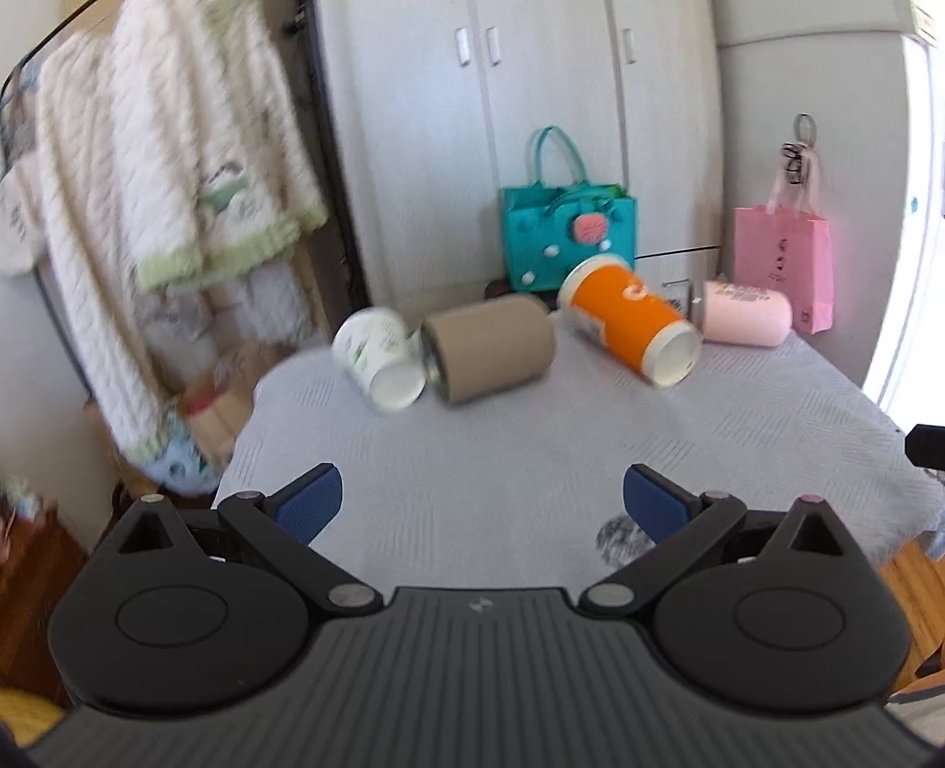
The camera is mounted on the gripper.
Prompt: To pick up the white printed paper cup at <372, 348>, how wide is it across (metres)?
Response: 0.059 m.

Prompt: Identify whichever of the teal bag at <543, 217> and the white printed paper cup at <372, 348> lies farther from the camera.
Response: The teal bag.

